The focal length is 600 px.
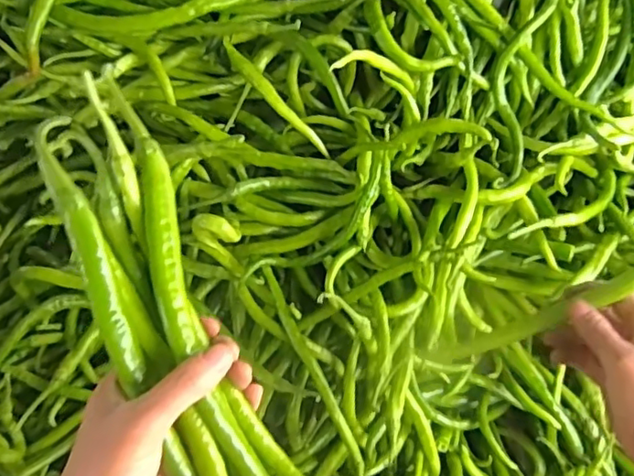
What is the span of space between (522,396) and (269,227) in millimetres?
349

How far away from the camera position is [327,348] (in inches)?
26.22

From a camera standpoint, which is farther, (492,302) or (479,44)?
(492,302)

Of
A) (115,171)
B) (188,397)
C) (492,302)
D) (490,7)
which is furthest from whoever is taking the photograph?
(492,302)

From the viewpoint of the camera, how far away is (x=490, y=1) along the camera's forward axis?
0.673 meters

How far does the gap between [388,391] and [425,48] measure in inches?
15.42

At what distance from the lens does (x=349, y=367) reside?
64.4 centimetres

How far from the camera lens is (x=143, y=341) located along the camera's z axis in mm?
333

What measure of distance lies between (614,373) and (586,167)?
380mm

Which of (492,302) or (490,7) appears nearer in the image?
(490,7)

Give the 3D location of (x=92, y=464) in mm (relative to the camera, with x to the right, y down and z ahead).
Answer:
(-106, 108, 294)

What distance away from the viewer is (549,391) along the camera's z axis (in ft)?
2.247

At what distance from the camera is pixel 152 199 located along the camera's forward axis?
1.130ft

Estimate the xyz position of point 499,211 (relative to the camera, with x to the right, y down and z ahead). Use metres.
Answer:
(0.210, -0.030, 0.688)

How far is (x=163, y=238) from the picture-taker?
0.336 meters

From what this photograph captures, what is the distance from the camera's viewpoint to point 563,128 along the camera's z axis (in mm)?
704

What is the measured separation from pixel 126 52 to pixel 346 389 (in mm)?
457

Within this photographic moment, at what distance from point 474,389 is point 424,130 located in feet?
1.047

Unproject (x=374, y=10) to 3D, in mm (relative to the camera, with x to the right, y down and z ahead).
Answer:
(62, -242, 640)

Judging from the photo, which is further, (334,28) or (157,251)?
(334,28)

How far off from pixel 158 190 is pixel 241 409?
0.132 metres

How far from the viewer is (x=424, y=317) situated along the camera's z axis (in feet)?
2.213

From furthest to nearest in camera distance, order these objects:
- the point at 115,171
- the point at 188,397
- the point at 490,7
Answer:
the point at 490,7, the point at 115,171, the point at 188,397
